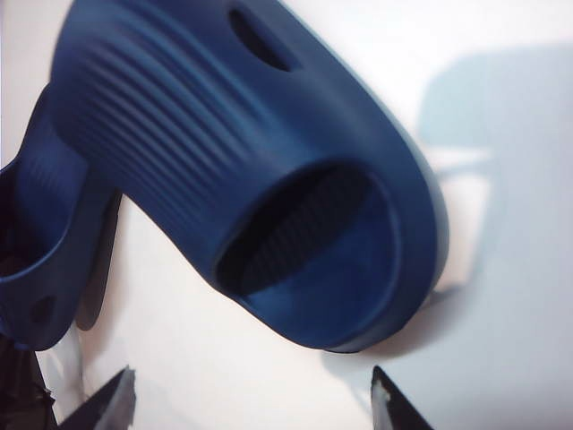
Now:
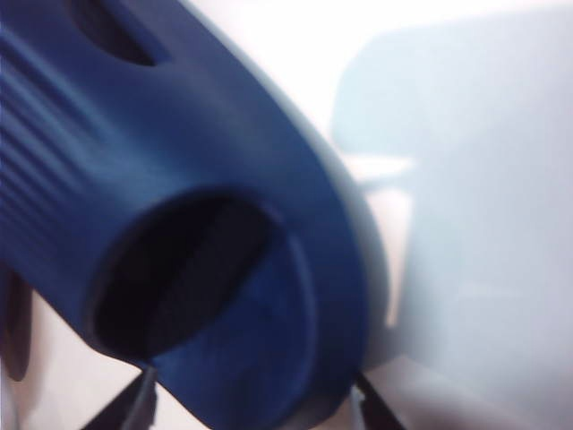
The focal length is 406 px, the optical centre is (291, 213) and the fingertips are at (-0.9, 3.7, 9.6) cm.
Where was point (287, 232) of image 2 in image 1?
[385, 196]
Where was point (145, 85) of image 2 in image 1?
[287, 85]
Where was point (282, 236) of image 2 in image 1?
[381, 199]
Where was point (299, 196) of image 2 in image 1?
[394, 174]
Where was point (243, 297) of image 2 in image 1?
[333, 249]
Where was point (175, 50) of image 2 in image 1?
[303, 60]
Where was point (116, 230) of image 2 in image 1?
[265, 187]
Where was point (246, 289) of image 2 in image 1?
[337, 243]
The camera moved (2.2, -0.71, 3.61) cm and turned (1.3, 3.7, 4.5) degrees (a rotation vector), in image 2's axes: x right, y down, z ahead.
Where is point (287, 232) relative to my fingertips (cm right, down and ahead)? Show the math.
In image 1: (385, 196)
Lens distortion: small
Corrected for the turn = (385, 196) rotated by (-1.3, -3.7, -4.5) degrees = (356, 199)
Disparity in x = 356 − 287 = 69 px
Pixels from centre = 356 − 291 = 65 px
Depth = (focal length × move right − pixels from centre × move ahead) / disparity = (406 × 2.2 − 65 × 3.61) / 69 = (893.2 − 234.65) / 69 = 658.55 / 69 = 9.5 cm
Right of the camera = (x − centre x) × depth / focal length = (287 − 291) × 9.5 / 406 = -0.1 cm
Down from the camera = (y − centre y) × depth / focal length = (232 − 213) × 9.5 / 406 = 0.4 cm
Offset = (right, down, depth) − fingertips = (-0.1, 0.4, 9.5) − (-0.9, 3.7, 9.6) = (0.8, -3.3, -0.1) cm
If I closed now, would that point be between the fingertips? no
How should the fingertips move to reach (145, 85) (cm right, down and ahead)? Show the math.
In image 1: (287, 85)
Lens distortion: small
Corrected for the turn = (287, 85) rotated by (-1.3, -3.7, -4.5) degrees = (251, 96)
Disparity in x = 251 − 145 = 106 px
Pixels from centre = 251 − 291 = -40 px
Depth = (focal length × move right − pixels from centre × move ahead) / disparity = (406 × 2.2 − (-40) × 3.61) / 106 = (893.2 − (-144.4)) / 106 = 1037.6 / 106 = 9.8 cm
Right of the camera = (x − centre x) × depth / focal length = (145 − 291) × 9.8 / 406 = -3.5 cm
Down from the camera = (y − centre y) × depth / focal length = (85 − 213) × 9.8 / 406 = -3.1 cm
Offset = (right, down, depth) − fingertips = (-3.5, -3.1, 9.8) − (-0.9, 3.7, 9.6) = (-2.6, -6.8, 0.2) cm
If I closed now, would that point be between the fingertips? no
